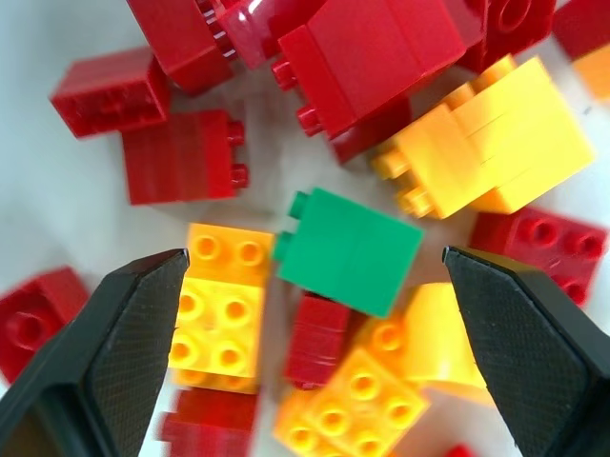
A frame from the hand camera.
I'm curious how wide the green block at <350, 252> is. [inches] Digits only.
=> 1.4
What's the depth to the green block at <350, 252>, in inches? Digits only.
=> 4.6
